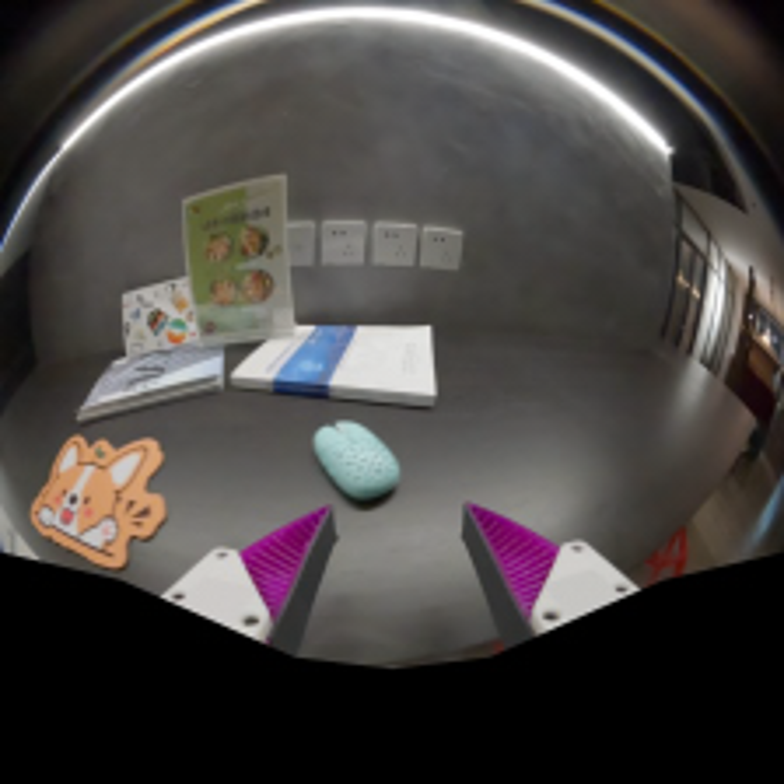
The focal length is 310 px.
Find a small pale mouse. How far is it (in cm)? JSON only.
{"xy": [358, 460], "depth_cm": 27.0}
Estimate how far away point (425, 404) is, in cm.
40.7
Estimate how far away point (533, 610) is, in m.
0.062
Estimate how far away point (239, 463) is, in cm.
28.8
